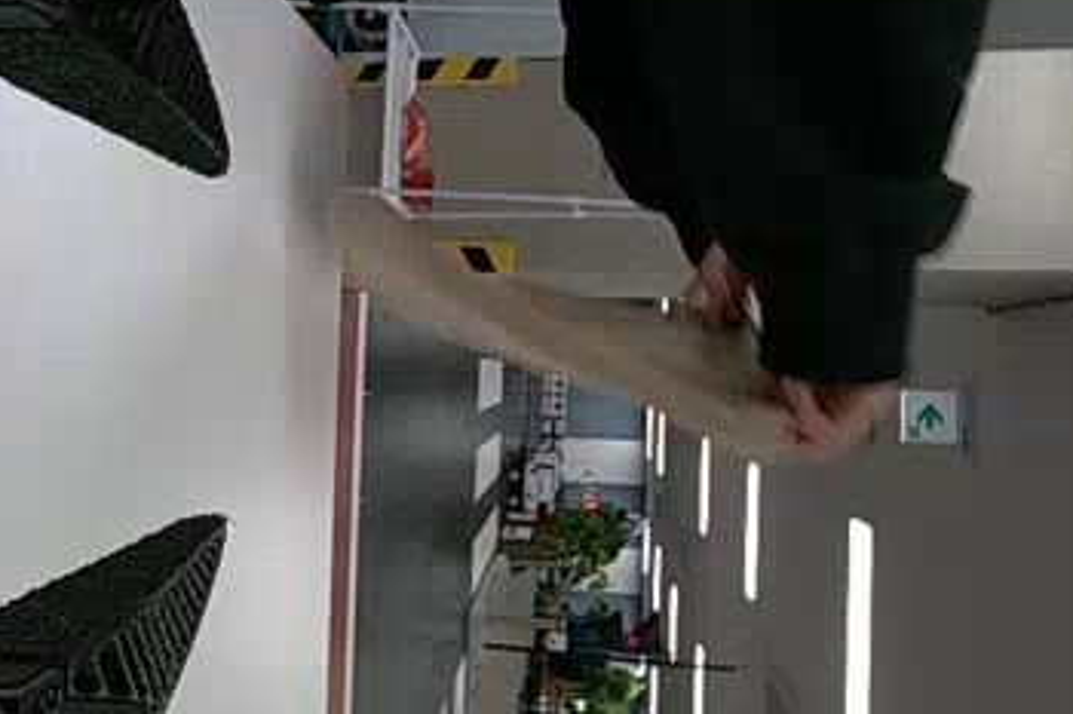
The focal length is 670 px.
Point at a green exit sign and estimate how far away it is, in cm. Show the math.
Pixel: (933, 418)
Edge pixels: (899, 416), (958, 416)
Size in the image = 958 - 899 = 59 px
True size ≈ 23.6 cm
Depth = focal length × true size / size in the image = 670 × 23.6 / 59 = 268.0 cm
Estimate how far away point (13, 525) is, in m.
0.286
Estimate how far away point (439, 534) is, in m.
5.070
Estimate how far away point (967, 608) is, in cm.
278.3
